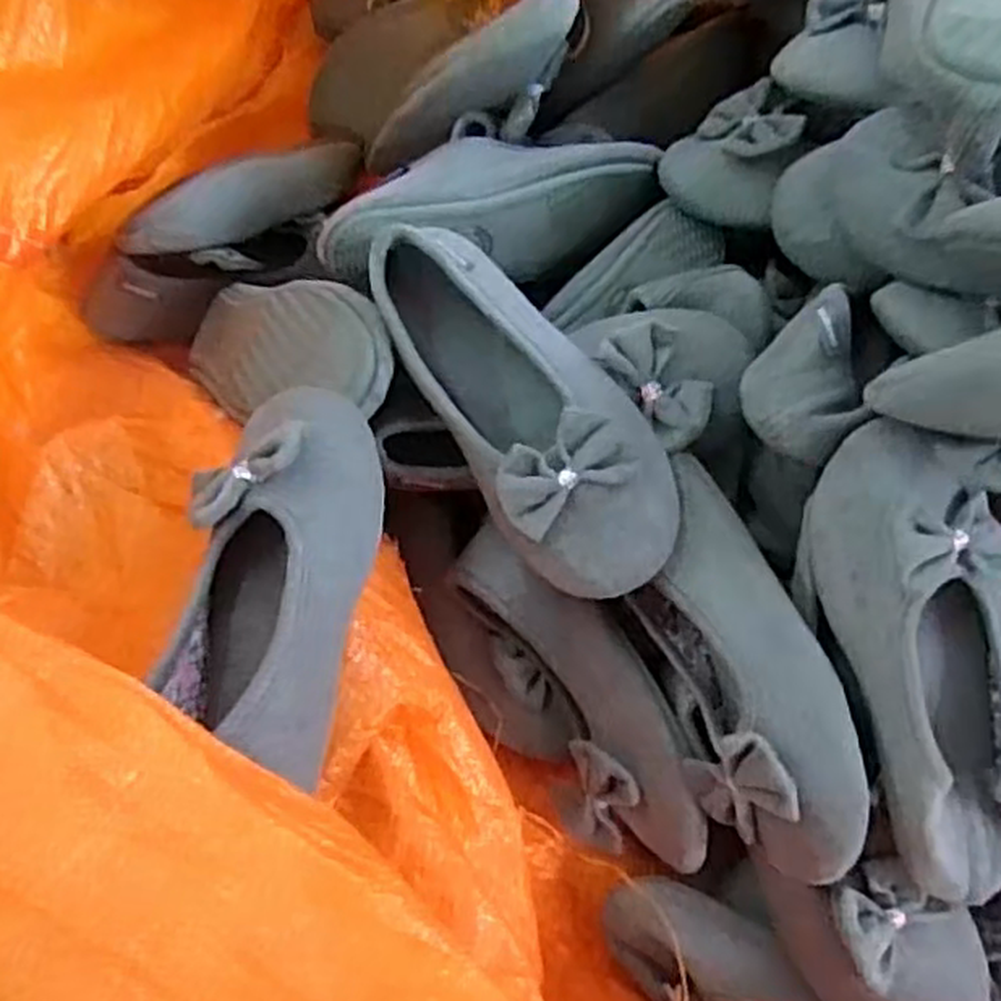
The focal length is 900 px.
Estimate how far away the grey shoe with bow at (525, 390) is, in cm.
49.5
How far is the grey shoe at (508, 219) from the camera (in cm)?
57.8
